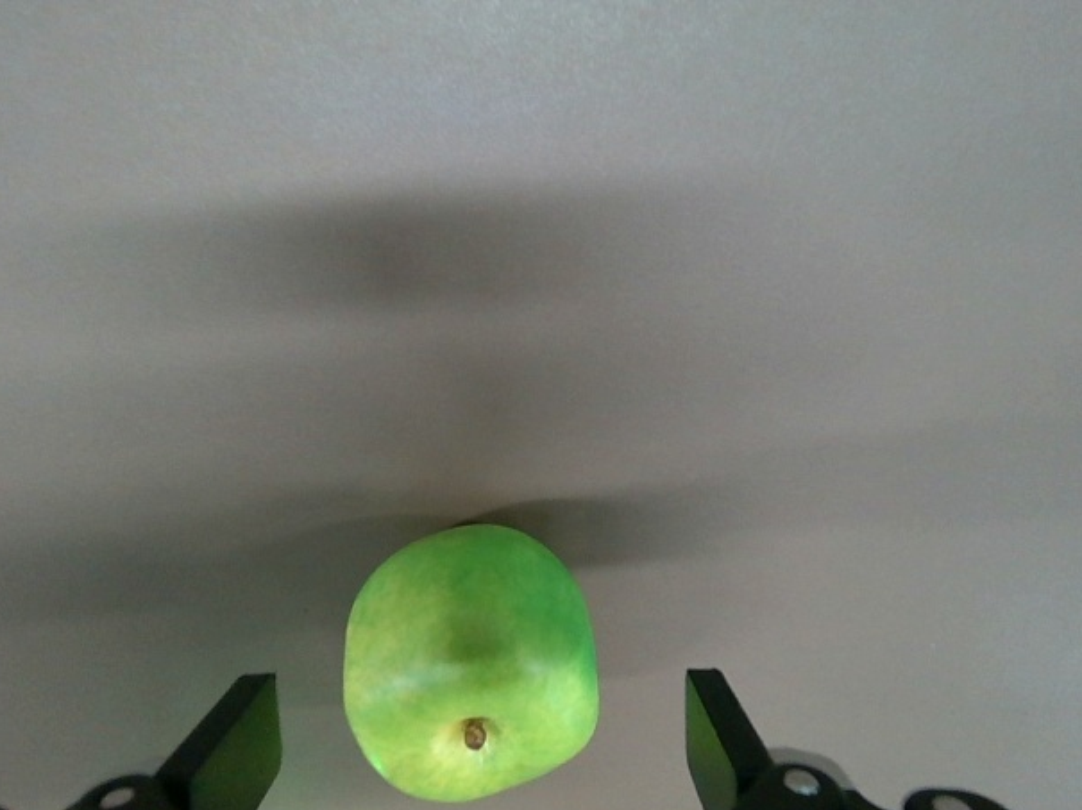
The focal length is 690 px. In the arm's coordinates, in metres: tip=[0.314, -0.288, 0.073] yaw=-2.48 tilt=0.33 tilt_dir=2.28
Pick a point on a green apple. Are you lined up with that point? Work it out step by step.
Green apple: pixel (471, 664)
Where the gripper would land: (486, 593)
Offset right in the picture ≈ -0.004 m
Offset up in the picture ≈ -0.011 m
Picture right, in the arm's axes = (cos(yaw), sin(yaw)) = (cos(-2.48), sin(-2.48)) = (-0.789, -0.614)
Picture up, in the arm's axes = (-sin(yaw), cos(yaw)) = (0.614, -0.789)
Move = offset right · picture right + offset up · picture up = -0.004 · (-0.789, -0.614) + (-0.011) · (0.614, -0.789) = (-0.004, 0.011) m
Target = tip + move = (0.314, -0.288) + (-0.004, 0.011) = (0.310, -0.277) m
Distance to move = √((-0.004)² + 0.011²) = 0.012 m
Lined up (within 0.02 m)? 0.012 < 0.02, so yes
